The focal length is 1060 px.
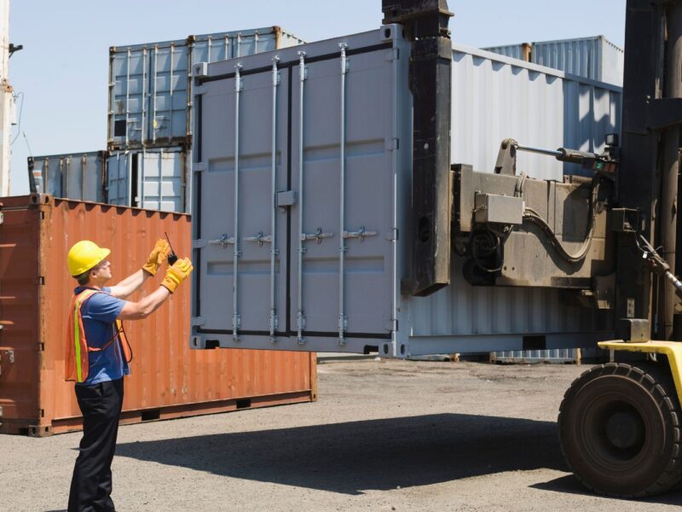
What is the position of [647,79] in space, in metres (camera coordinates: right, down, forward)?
(2.57, -1.48, 8.92)

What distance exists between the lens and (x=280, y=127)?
31.2 ft

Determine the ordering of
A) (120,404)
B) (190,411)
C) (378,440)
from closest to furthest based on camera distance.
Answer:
(120,404), (378,440), (190,411)

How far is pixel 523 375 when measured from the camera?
22.2m

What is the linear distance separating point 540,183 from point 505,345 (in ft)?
4.99

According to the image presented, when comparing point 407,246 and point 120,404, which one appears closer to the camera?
point 120,404

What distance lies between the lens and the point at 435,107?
8.32 meters

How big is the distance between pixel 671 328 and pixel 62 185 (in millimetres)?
14948

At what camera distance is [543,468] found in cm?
992

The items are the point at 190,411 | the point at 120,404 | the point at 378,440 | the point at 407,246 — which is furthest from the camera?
the point at 190,411

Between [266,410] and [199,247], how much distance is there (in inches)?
207

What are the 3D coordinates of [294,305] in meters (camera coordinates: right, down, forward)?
(-0.41, 0.43, 9.29)

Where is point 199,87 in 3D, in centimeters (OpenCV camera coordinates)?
(-136, -162, 1020)

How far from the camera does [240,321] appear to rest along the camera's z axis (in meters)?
9.77

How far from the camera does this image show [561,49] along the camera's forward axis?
73.1ft

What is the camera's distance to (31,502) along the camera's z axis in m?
8.34

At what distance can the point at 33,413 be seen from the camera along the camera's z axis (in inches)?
475

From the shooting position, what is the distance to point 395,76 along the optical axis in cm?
853

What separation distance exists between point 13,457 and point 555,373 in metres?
14.2

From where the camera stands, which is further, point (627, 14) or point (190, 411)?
point (190, 411)

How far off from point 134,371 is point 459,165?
6069mm

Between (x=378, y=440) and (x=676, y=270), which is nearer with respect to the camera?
(x=676, y=270)

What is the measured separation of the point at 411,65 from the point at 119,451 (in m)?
5.17
